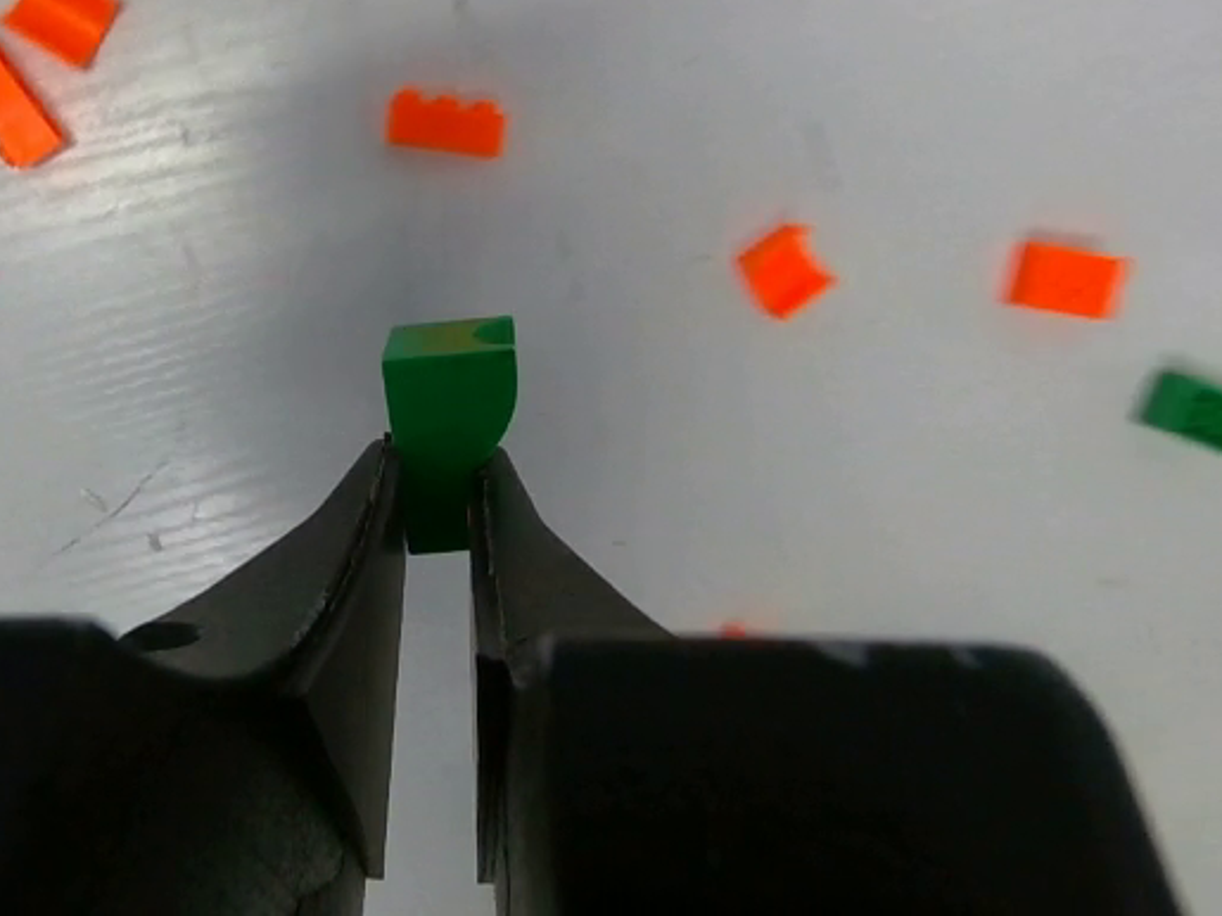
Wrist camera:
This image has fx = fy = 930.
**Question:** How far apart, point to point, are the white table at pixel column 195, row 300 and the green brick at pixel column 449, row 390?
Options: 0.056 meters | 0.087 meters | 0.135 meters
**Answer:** 0.087 meters

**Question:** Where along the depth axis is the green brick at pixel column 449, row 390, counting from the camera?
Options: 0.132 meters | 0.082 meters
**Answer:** 0.132 meters

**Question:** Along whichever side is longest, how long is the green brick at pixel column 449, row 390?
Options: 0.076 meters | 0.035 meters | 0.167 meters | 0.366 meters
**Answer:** 0.035 meters

